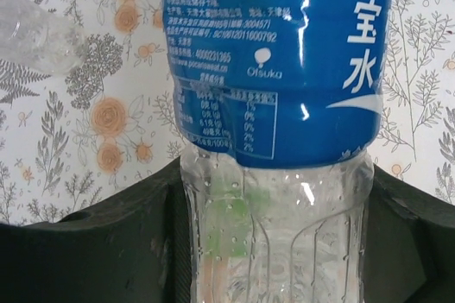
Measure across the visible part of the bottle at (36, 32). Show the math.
Physical span: about 5.7 cm
Endpoints: (21, 64), (47, 12)
Span in the image = sqrt((47 - 21)^2 + (64 - 12)^2) = 58 px
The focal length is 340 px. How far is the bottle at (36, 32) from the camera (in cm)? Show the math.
Depth = focal length * physical span / span in the image = 340 * 5.7 / 58 = 33.4 cm
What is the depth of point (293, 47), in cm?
6.3
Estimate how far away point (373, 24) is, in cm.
7.0
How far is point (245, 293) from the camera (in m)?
0.091
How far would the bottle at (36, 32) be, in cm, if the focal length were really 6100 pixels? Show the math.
Depth = focal length * physical span / span in the image = 6100 * 5.7 / 58 = 599.5 cm
